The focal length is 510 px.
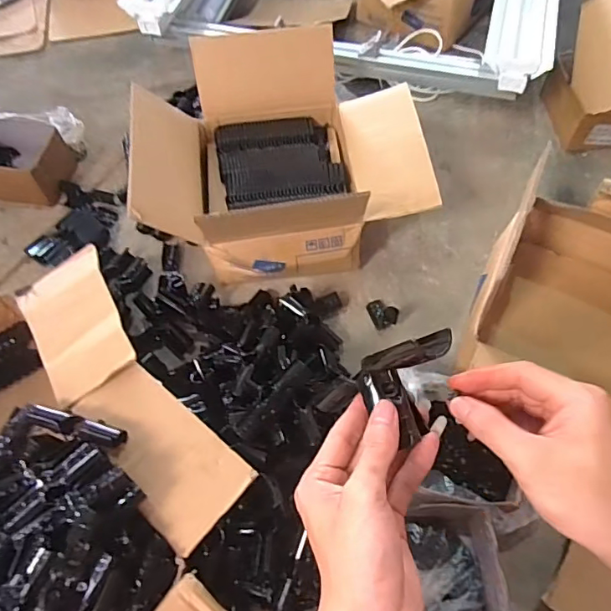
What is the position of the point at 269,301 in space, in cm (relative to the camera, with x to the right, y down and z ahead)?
(-6.3, -0.3, 91.7)

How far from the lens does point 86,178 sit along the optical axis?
112.0cm

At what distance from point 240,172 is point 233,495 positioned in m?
0.606

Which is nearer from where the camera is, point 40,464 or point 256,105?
point 40,464

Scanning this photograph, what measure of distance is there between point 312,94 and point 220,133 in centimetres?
19.7

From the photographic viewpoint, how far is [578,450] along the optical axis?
11.32 inches

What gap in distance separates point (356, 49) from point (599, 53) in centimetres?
50.5

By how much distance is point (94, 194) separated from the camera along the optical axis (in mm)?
1095

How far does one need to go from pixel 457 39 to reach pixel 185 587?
1296mm

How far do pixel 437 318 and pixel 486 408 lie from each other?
1.969ft

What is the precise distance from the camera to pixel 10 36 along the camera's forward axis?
1388 millimetres

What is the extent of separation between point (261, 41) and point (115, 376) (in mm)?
660

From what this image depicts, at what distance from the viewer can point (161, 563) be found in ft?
1.960

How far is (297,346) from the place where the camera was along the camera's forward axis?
33.76 inches

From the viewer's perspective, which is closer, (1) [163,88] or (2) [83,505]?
(2) [83,505]

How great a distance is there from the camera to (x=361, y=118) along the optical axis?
3.253 feet

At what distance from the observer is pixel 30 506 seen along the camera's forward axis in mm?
590

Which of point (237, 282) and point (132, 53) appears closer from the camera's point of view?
point (237, 282)

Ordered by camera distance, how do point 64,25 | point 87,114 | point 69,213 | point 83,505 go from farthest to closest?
1. point 64,25
2. point 87,114
3. point 69,213
4. point 83,505

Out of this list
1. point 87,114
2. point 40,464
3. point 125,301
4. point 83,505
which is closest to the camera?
point 83,505

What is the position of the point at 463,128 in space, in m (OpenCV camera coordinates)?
(0.351, -0.388, 1.166)

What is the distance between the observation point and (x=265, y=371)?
2.573 ft

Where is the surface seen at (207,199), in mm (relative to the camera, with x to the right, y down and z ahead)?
(-185, -197, 994)
